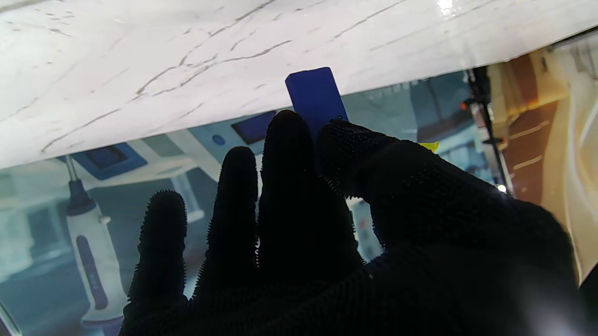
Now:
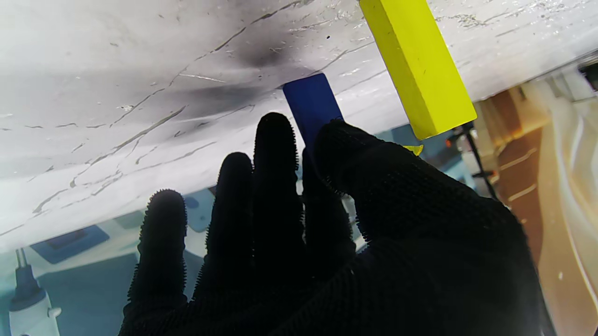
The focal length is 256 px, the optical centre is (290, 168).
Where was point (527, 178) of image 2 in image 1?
[535, 149]
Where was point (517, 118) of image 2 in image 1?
[535, 89]
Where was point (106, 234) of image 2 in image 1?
[144, 159]
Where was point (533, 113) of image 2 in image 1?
[552, 86]
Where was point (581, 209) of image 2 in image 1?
[582, 185]
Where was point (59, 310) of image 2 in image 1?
[108, 218]
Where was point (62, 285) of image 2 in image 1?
[110, 198]
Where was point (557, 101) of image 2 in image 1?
[578, 75]
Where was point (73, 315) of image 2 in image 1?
[120, 223]
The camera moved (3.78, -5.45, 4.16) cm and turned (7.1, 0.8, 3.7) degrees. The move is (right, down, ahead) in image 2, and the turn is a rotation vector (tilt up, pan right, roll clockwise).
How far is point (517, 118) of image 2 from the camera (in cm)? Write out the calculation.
Same point in image 1: (535, 89)
Lens distortion: small
Corrected for the turn = (535, 89) rotated by (-7.1, -0.8, -3.7) degrees = (516, 109)
Parallax in y = 109 - 118 = -9 px, too small to triangulate
Estimated depth ≈ 115.7 cm
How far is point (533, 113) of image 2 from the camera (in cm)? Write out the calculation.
Same point in image 1: (552, 86)
Lens distortion: small
Corrected for the turn = (552, 86) rotated by (-7.1, -0.8, -3.7) degrees = (531, 105)
Parallax in y = 105 - 113 = -8 px, too small to triangulate
Estimated depth ≈ 122.5 cm
